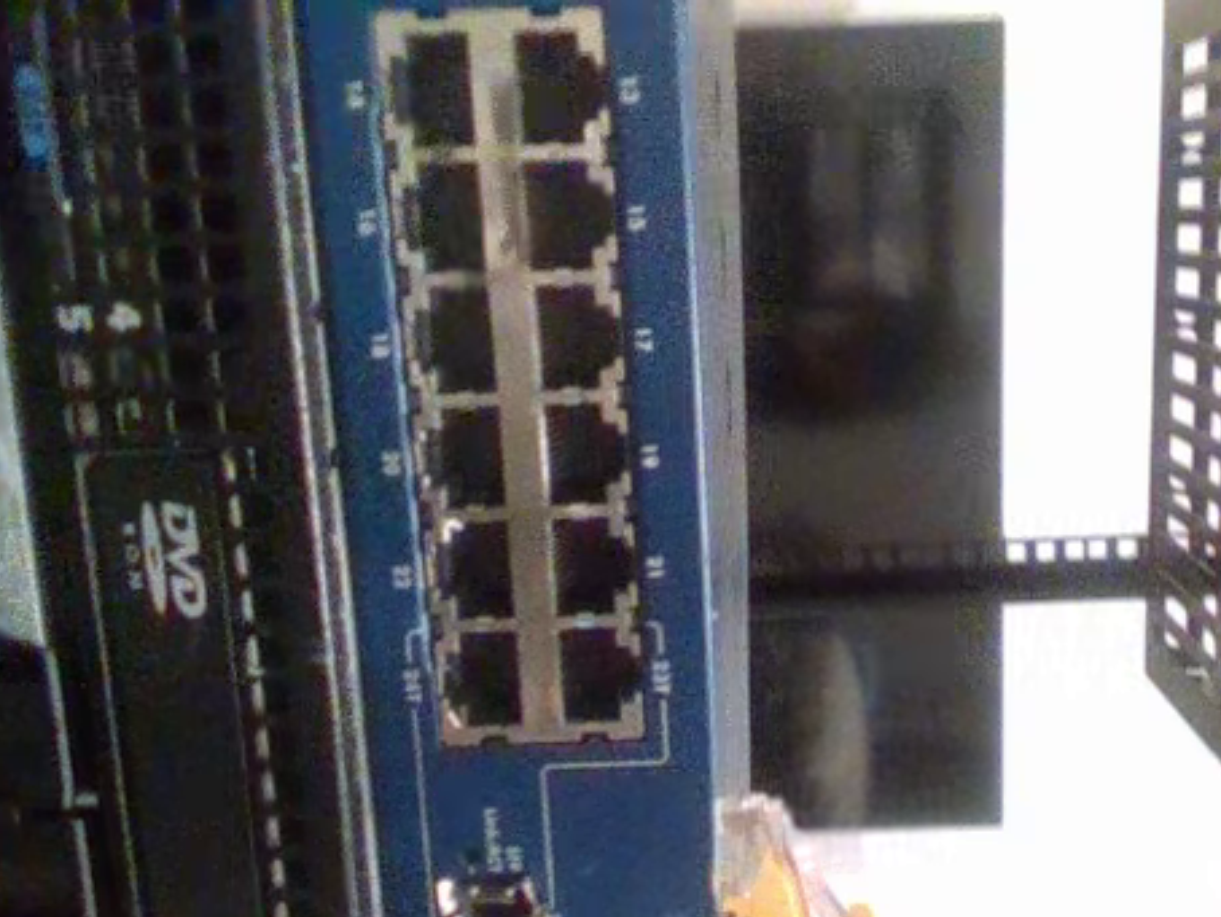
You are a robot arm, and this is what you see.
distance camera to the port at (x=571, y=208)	19cm
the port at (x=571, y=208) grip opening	1cm
